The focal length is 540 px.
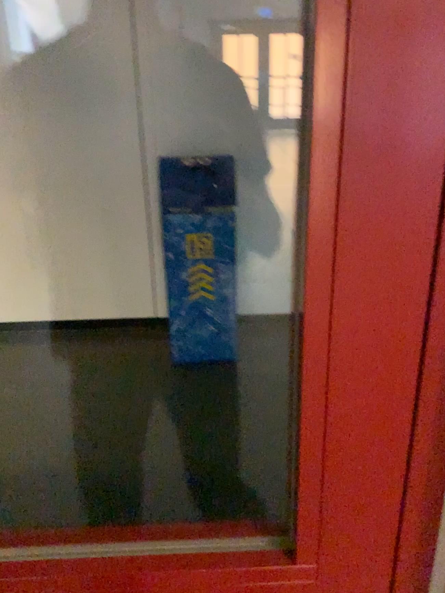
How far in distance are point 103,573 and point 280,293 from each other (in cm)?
283

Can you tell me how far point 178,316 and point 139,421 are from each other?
1.54 m

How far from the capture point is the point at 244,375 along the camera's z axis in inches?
113

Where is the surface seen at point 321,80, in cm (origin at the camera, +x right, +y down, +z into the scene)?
(6, -14, 34)

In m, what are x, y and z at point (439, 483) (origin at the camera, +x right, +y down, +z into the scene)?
(0.19, 0.16, 0.48)

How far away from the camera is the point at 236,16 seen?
8.97ft

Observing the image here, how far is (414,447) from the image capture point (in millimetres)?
462

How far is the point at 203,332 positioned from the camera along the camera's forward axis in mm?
1129

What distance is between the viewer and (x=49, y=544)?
0.54 m

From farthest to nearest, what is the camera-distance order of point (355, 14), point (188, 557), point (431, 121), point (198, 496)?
1. point (198, 496)
2. point (188, 557)
3. point (431, 121)
4. point (355, 14)

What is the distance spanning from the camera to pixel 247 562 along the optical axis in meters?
0.51

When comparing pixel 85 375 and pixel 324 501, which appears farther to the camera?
pixel 85 375

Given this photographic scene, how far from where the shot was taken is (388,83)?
0.34 metres

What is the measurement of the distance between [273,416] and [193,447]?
0.42 m

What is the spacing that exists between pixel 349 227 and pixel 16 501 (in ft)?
6.76

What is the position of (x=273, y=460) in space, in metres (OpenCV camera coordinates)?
(0.21, 0.68, 2.28)

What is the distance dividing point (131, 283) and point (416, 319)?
0.72 meters

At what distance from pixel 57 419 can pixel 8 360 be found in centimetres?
72

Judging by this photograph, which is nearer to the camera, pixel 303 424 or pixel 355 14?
pixel 355 14

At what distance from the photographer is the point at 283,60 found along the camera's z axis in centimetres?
281

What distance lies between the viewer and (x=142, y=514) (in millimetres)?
1986

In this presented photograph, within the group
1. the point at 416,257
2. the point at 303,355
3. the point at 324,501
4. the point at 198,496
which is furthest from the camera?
the point at 198,496

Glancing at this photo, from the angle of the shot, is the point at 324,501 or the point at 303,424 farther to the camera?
the point at 324,501
